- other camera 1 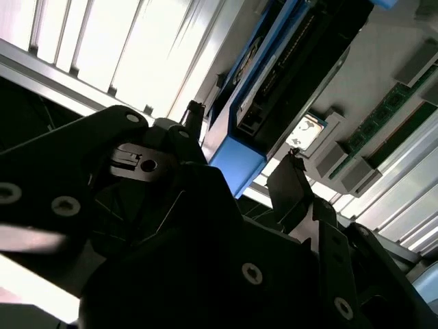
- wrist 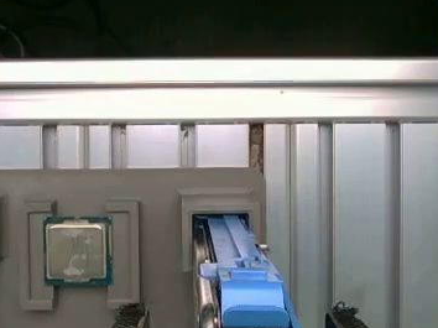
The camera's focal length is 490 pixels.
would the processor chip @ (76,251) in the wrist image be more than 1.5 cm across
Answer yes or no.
Yes.
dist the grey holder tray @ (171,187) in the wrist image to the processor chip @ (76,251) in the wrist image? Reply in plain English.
Roughly 6.2 cm.
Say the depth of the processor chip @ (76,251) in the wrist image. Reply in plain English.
Estimated at 26.1 cm.
